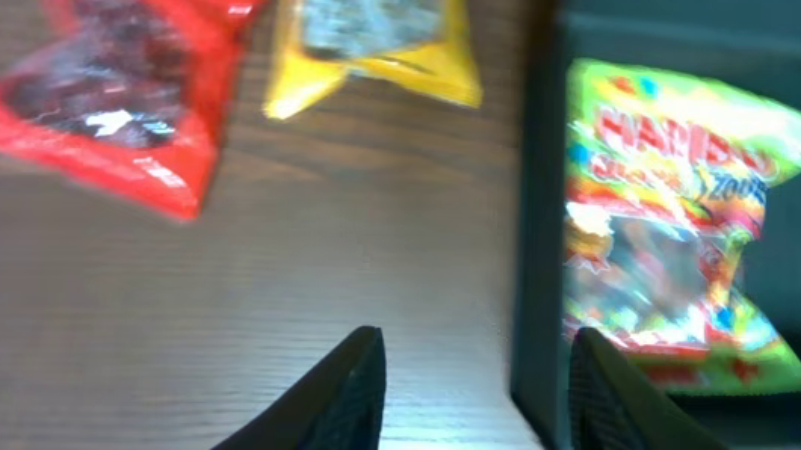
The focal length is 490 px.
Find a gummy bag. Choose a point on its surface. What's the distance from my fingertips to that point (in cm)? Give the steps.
Where the fingertips would meet: at (468, 352), depth ~ 9.5 cm
Gummy bag: at (371, 12), depth ~ 24.5 cm
Ahead = object depth - fingertip depth = 24.5 - 9.5 = 15.0 cm
Right of the fingertips ~ -5.0 cm
Down from the fingertips ~ -11.7 cm
Total distance = sqrt(ahead**2 + right**2 + down**2) = sqrt(15.0**2 + (-5.0)**2 + (-11.7)**2) = 19.7 cm
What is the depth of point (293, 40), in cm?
24.3
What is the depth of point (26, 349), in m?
0.240
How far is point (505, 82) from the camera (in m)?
0.293
